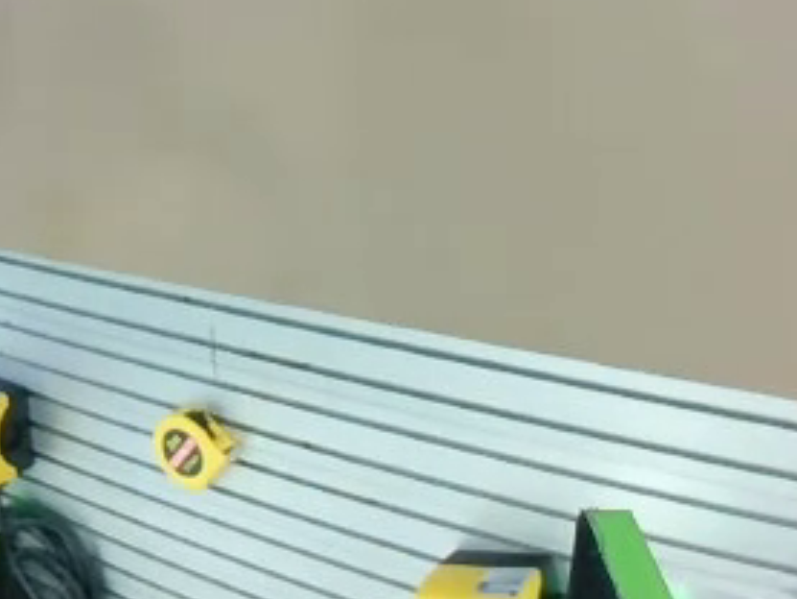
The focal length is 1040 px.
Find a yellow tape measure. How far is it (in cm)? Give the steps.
Pixel: (197, 447)
Edges: (165, 419), (220, 473)
Apparent size = sqrt((220 - 165)^2 + (473 - 419)^2) = 77 px
True size: about 5.8 cm
Distance from the camera = focal length * true size / apparent size = 1040 * 5.8 / 77 = 78.3 cm
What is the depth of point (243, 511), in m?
0.775
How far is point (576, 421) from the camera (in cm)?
59.1
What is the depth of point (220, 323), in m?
0.737
